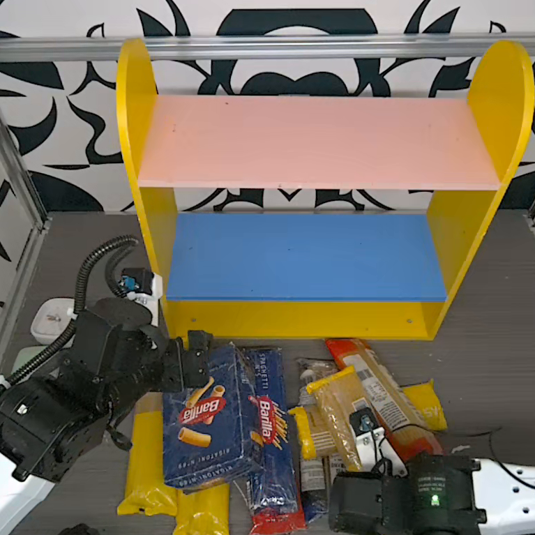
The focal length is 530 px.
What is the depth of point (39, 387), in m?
0.49
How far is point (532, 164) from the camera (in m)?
1.17
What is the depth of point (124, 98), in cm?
64.6
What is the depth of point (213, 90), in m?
1.03
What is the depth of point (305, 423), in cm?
85.2
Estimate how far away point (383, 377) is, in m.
0.91
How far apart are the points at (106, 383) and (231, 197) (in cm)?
78.7
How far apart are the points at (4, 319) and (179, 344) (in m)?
0.68
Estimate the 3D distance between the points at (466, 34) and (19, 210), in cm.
101.3
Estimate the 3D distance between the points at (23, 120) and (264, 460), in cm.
81.9
